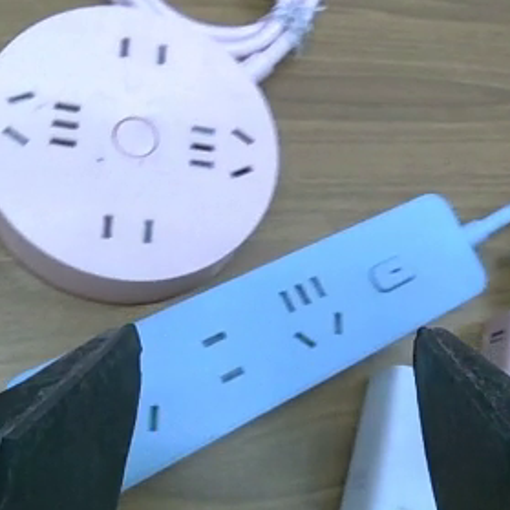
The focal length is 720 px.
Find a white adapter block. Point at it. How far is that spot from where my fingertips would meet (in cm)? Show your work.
Where the fingertips would meet: at (276, 340), depth ≈ 14.9 cm
White adapter block: at (123, 134), depth ≈ 23.6 cm
Forward = object depth − fingertip depth = 23.6 − 14.9 = 8.7 cm
Right of the fingertips ≈ -5.4 cm
Down from the fingertips ≈ -5.9 cm
Straight-line distance = √(forward² + right² + down²) = √(8.7² + (-5.4)² + (-5.9)²) = 11.8 cm
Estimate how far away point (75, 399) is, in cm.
11.1
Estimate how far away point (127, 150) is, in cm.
23.5
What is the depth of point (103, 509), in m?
0.124
